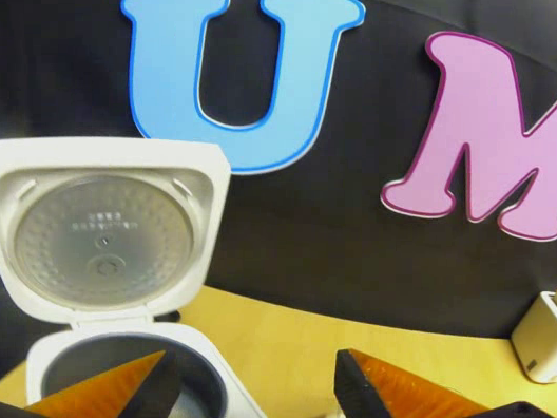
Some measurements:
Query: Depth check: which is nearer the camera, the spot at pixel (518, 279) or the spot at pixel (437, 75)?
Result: the spot at pixel (437, 75)
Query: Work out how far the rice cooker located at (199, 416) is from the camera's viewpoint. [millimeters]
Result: about 354 mm
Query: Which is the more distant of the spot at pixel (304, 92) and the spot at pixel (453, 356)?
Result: the spot at pixel (453, 356)
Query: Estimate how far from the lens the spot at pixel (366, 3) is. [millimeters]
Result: about 343 mm
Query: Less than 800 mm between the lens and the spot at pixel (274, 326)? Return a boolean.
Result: true
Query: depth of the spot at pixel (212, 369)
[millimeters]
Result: about 340 mm
